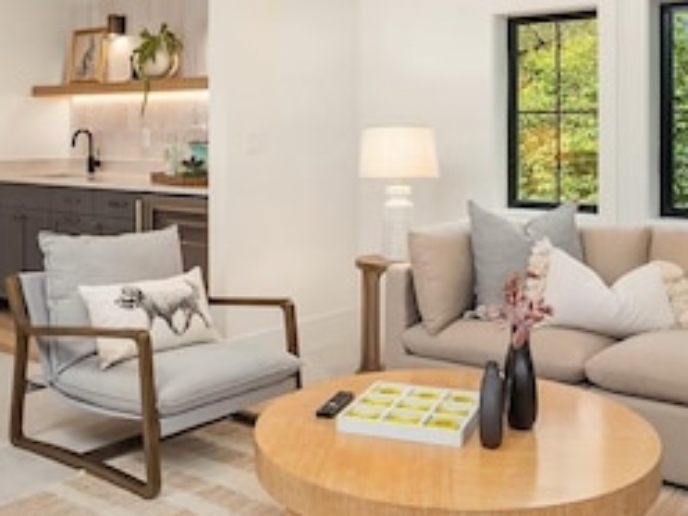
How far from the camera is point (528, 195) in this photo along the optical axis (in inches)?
194

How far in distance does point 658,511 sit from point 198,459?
1.64 m

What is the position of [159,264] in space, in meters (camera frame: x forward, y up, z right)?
(3.81, -0.02, -0.77)

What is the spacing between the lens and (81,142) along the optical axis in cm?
694

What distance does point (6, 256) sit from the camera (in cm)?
625

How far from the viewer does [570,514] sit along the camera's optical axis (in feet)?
6.81

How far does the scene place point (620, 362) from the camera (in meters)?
3.29

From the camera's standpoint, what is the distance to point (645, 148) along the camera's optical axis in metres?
4.31

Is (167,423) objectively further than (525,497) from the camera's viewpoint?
Yes

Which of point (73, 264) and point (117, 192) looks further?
point (117, 192)

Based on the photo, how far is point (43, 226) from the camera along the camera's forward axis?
5.96 meters

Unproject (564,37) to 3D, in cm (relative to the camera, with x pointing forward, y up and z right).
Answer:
(469, 118, 117)

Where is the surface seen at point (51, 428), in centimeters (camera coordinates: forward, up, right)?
(390, -70, -122)

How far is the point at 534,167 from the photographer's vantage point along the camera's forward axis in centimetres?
489

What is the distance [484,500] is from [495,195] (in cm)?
294

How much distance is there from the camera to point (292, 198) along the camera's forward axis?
16.4 ft

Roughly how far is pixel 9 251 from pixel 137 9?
1.89 meters

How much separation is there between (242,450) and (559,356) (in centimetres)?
126

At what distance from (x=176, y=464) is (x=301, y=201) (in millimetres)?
1943

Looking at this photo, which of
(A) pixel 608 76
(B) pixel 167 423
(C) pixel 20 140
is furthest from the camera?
(C) pixel 20 140

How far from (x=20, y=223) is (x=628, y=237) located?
4.04 meters

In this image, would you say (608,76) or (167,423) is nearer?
(167,423)

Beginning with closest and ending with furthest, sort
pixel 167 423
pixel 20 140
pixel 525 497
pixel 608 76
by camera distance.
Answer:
pixel 525 497, pixel 167 423, pixel 608 76, pixel 20 140
